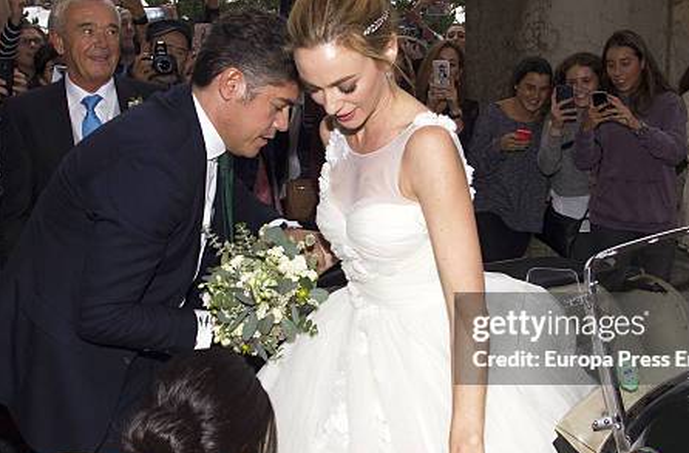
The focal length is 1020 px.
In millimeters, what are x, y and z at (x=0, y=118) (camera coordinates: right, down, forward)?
(-1552, -488, 4629)

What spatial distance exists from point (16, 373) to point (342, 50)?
135 cm

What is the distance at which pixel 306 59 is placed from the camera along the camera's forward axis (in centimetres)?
268

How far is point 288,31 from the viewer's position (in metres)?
2.76

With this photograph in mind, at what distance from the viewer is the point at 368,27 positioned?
8.82 ft

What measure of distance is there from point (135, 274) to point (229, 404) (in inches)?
26.2

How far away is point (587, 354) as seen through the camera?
2394 mm

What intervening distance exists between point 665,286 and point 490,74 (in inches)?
198

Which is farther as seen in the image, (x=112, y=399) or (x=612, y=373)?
(x=112, y=399)

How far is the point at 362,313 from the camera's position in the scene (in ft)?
10.1

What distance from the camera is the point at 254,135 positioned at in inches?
113

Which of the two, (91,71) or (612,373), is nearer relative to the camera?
(612,373)

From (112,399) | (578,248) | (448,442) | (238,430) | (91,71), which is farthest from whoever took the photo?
(578,248)

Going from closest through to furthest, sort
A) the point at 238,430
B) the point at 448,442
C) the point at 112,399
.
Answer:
the point at 238,430
the point at 448,442
the point at 112,399

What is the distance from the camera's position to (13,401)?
3.01m

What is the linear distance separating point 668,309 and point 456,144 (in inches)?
27.9

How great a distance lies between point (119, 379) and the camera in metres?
2.97

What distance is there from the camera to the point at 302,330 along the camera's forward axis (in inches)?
120

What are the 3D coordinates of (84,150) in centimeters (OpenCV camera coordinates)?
(-72, -21, 284)

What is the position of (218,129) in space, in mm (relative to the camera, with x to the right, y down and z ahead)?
(-353, -273, 2859)

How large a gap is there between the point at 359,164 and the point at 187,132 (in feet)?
1.78

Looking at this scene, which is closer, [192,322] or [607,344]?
[607,344]

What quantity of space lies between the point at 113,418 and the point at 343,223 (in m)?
0.88
